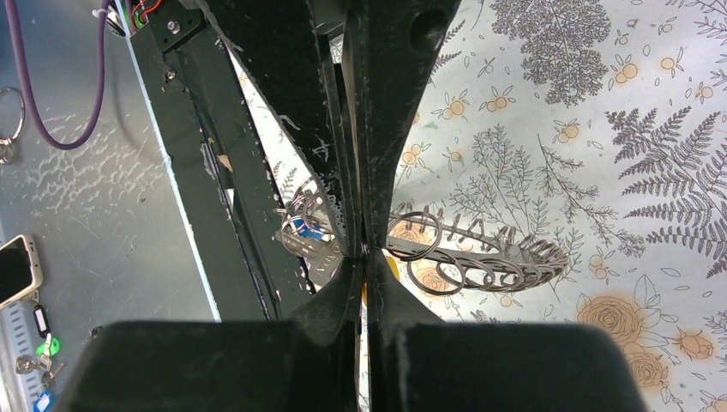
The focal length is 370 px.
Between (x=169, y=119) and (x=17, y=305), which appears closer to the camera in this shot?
(x=169, y=119)

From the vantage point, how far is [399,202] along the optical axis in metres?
0.347

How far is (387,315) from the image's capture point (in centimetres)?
8.1

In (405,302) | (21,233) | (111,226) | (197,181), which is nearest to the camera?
(405,302)

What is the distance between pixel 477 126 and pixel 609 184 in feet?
0.372

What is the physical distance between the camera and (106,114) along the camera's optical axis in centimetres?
47.7

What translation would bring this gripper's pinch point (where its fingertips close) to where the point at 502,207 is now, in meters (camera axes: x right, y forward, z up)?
(0.117, 0.167, 0.021)

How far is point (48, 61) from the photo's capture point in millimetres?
519

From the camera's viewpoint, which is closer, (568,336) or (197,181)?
(568,336)

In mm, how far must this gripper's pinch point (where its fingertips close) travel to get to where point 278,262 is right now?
261

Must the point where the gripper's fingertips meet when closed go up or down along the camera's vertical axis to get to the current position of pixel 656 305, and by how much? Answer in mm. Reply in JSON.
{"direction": "down", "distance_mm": 54}

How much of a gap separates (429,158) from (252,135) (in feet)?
0.638

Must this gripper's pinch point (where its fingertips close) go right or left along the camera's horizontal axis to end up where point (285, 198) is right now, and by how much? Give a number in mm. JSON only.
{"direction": "left", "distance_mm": 84}

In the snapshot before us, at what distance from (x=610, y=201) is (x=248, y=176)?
0.342m

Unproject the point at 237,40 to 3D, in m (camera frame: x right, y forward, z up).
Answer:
(-0.023, 0.066, 0.030)

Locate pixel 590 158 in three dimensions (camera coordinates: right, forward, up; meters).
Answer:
(0.178, 0.294, 0.041)

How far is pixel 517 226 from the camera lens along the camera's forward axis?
0.313 m

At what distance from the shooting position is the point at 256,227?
1.309 feet

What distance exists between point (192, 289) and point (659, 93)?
484 millimetres

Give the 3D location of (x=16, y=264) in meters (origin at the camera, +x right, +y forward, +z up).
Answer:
(-0.499, 0.523, -0.078)

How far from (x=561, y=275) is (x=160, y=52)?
49.2cm

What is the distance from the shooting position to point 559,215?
30.1 cm

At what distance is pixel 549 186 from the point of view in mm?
304

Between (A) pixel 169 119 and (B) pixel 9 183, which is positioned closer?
(A) pixel 169 119

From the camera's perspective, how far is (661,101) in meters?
0.277

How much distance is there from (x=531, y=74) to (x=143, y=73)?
441mm

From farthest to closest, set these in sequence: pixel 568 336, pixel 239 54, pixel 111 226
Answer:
pixel 111 226 → pixel 239 54 → pixel 568 336
